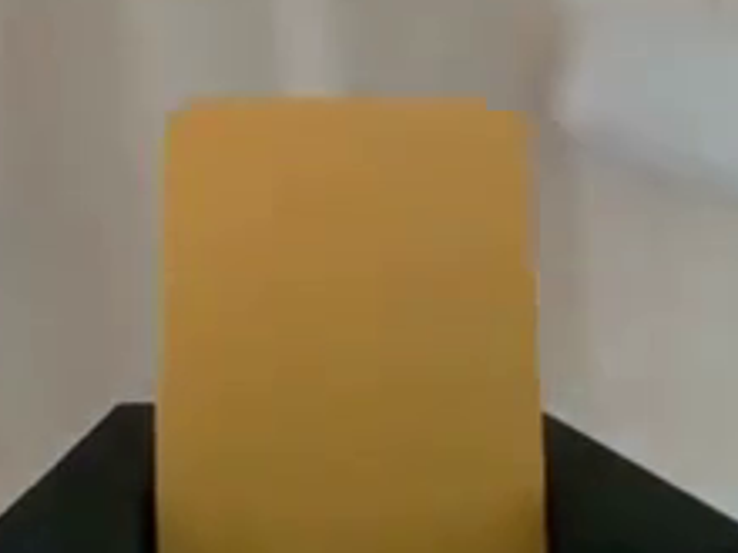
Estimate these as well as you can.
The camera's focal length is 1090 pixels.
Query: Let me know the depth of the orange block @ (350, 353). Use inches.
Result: 3.5
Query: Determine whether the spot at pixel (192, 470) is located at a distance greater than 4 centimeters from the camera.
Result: Yes.
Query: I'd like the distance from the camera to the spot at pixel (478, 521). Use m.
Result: 0.086
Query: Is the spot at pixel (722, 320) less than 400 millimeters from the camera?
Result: Yes.
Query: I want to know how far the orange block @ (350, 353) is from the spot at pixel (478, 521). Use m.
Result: 0.016
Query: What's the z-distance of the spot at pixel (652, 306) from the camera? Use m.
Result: 0.236
